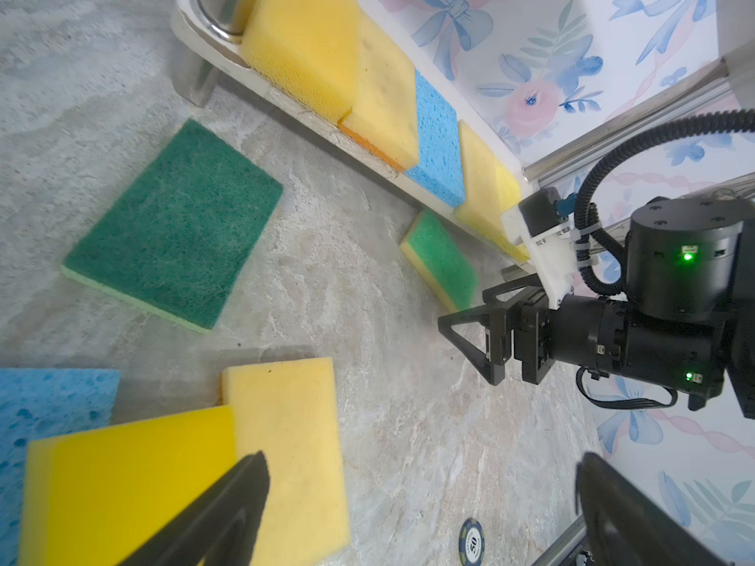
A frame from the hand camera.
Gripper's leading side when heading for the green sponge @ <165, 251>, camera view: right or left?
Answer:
Left.
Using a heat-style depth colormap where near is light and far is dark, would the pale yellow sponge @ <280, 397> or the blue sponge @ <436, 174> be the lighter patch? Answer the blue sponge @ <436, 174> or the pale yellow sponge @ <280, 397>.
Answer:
The pale yellow sponge.
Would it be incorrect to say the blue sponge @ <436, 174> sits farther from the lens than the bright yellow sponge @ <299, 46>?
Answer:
No.
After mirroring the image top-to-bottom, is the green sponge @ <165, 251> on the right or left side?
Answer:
Left.
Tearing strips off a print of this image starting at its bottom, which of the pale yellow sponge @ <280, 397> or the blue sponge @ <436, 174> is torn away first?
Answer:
The pale yellow sponge.
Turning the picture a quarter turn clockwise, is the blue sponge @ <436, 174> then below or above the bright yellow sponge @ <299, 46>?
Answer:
Below.
